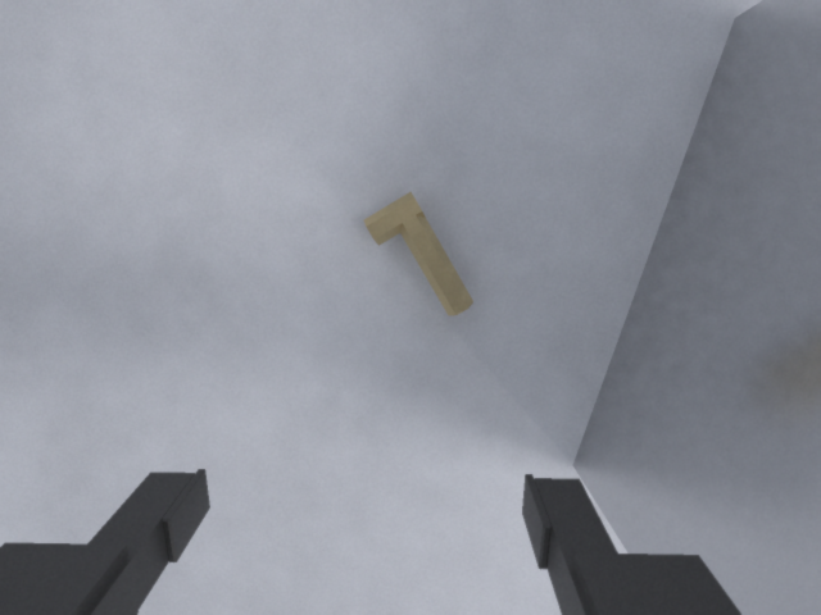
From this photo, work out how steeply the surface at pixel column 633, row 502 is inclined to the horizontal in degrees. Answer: 90
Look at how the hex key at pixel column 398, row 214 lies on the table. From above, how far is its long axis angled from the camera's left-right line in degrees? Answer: 60
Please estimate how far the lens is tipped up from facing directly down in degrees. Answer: 10
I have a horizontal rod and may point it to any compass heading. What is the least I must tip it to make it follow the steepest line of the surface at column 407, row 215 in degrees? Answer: 0
